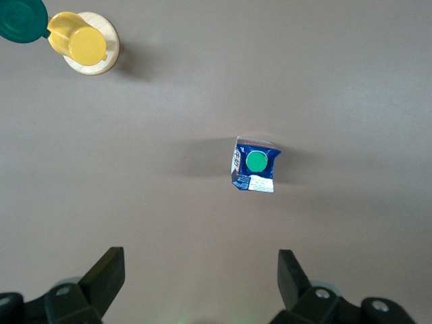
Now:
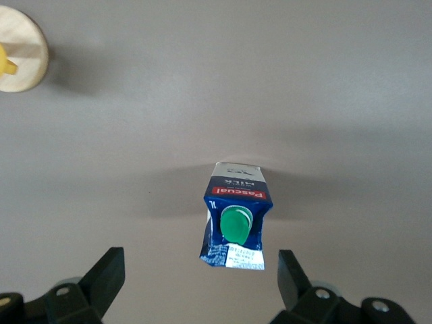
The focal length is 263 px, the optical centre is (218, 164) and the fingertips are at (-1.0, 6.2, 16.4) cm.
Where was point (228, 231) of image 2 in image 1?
[252, 165]
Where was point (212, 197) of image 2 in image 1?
[242, 145]
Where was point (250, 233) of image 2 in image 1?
[266, 168]
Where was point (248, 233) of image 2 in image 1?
[264, 167]
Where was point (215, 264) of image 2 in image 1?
[241, 188]
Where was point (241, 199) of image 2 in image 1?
[260, 147]
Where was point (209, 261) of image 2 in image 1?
[238, 185]
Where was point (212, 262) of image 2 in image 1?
[239, 186]
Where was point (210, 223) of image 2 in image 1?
[239, 163]
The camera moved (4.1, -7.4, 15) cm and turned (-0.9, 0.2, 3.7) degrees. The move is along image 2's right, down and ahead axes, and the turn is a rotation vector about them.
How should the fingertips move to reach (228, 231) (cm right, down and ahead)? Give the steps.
In image 1: (252, 165)
Lens distortion: small
Corrected for the turn = (252, 165) rotated by (0.9, -0.2, -3.7) degrees = (251, 159)
Parallax in y = 159 - 231 = -72 px
Pixels from centre = 159 - 164 = -5 px
Depth = (focal length · move down - pixels from centre · move ahead) / parallax = (263 · (-7.4) - (-5) · 15) / (-72) = (-1946.2 - (-75)) / (-72) = -1871.2 / (-72) = 26.0 cm
Right of the camera = (x - centre x) · depth / focal length = (228 - 218) · 26.0 / 263 = 1.0 cm
Down from the camera = (y - centre y) · depth / focal length = (231 - 164) · 26.0 / 263 = 6.6 cm
Offset = (right, down, depth) - fingertips = (1.0, 6.6, 26.0) - (-1.0, 6.2, 16.4) = (2.0, 0.4, 9.6) cm
Between the fingers? no
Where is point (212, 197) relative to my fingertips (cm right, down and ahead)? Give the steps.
In image 1: (242, 145)
Lens distortion: small
Corrected for the turn = (242, 145) rotated by (0.9, -0.2, -3.7) degrees = (240, 139)
Parallax in y = 139 - 197 = -58 px
Pixels from centre = 139 - 164 = -25 px
Depth = (focal length · move down - pixels from centre · move ahead) / parallax = (263 · (-7.4) - (-25) · 15) / (-58) = (-1946.2 - (-375)) / (-58) = -1571.2 / (-58) = 27.1 cm
Right of the camera = (x - centre x) · depth / focal length = (212 - 218) · 27.1 / 263 = -0.6 cm
Down from the camera = (y - centre y) · depth / focal length = (197 - 164) · 27.1 / 263 = 3.4 cm
Offset = (right, down, depth) - fingertips = (-0.6, 3.4, 27.1) - (-1.0, 6.2, 16.4) = (0.4, -2.8, 10.7) cm
Between the fingers? no
